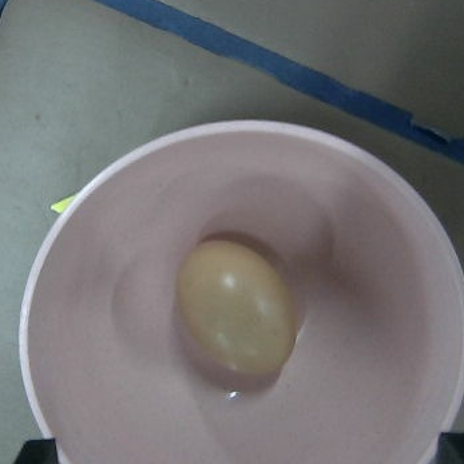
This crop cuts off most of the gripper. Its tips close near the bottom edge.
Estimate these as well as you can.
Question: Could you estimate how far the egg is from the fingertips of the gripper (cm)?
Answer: It's 7.6cm.

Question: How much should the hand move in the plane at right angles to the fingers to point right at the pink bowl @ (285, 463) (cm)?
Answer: I'd say 2.2cm to the right and 4.3cm down.

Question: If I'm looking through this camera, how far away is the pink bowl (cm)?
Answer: 24.3cm or so.

